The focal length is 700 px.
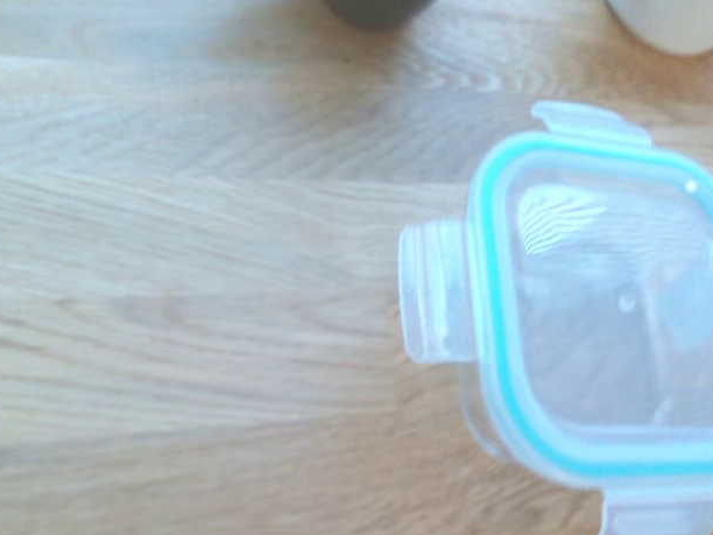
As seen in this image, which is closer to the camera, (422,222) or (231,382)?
(231,382)

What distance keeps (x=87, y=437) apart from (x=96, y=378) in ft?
0.071

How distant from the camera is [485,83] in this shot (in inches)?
14.30

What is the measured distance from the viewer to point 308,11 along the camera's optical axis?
34.7 cm

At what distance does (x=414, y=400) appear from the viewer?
0.965 ft

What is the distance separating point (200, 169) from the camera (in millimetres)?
303

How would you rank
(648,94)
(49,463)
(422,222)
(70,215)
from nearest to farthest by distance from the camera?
1. (49,463)
2. (70,215)
3. (422,222)
4. (648,94)

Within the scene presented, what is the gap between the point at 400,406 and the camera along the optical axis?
0.957 ft

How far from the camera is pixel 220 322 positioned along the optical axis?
11.11 inches

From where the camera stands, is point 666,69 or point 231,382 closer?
point 231,382

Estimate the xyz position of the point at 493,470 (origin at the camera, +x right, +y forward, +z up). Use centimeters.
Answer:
(5.8, 29.5, -8.6)

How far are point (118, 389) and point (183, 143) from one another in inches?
4.27

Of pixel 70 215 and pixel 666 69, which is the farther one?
pixel 666 69

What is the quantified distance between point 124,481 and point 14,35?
0.628 feet

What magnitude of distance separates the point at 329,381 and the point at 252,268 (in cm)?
5.7

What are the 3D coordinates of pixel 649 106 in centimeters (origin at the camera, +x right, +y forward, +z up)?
(16.3, 39.1, 9.0)

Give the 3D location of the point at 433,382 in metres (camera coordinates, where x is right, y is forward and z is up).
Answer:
(0.033, 0.300, -0.050)

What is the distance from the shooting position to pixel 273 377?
0.920 feet

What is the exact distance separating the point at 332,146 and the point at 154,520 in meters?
0.175

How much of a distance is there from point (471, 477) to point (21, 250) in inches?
7.89

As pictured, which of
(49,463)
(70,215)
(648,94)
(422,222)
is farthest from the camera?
(648,94)

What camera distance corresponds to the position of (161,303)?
0.914 feet

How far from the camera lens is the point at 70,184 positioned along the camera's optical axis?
0.935 feet
